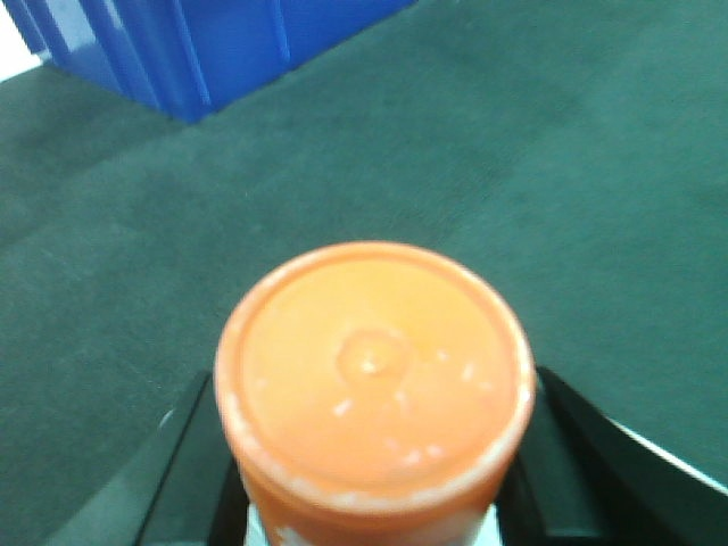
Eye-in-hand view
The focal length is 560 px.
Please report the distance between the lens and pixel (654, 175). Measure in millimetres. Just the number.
376

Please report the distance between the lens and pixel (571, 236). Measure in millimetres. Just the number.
344

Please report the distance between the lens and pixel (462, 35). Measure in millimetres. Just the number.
570

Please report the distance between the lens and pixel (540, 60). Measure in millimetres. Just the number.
512

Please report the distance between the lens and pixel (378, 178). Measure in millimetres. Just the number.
413

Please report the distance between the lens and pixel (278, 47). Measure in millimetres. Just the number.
532

